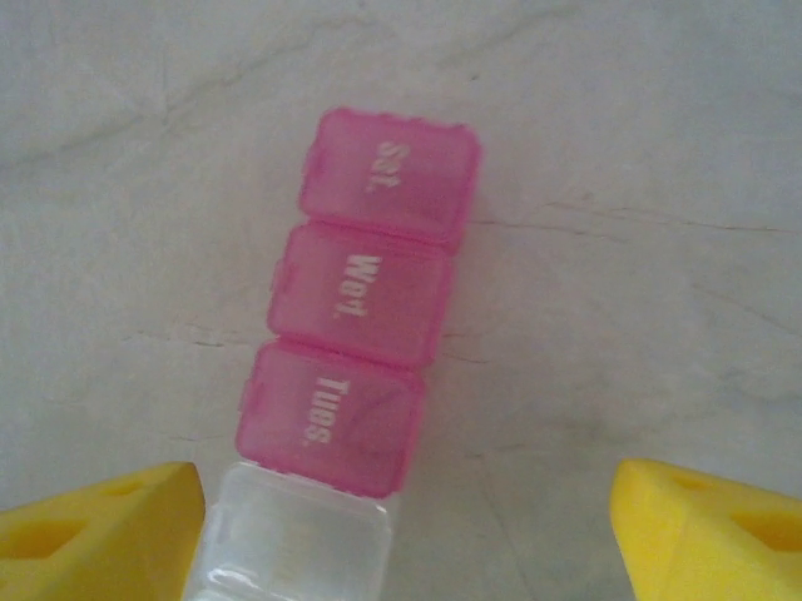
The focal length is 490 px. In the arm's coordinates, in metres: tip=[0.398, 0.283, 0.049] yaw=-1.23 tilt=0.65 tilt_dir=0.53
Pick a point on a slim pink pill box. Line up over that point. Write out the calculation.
Slim pink pill box: at (364, 294)
Spot straight below the gripper: (411, 476)
Offset right in the image ≈ -0.009 m
Offset up in the image ≈ 0.039 m
Image right, in the arm's axes = (cos(yaw), sin(yaw)) = (cos(-1.23), sin(-1.23)) = (0.334, -0.942)
Image up, in the arm's axes = (-sin(yaw), cos(yaw)) = (0.942, 0.334)
Move = offset right × image right + offset up × image up = -0.009 × (0.334, -0.942) + 0.039 × (0.942, 0.334) = (0.034, 0.022) m
Goal = tip + move = (0.398, 0.283) + (0.034, 0.022) = (0.432, 0.305) m
Distance to move = √(0.034² + 0.022²) = 0.040 m
Lined up to begin with (within 0.02 m)? 0.040 ≥ 0.02, so no
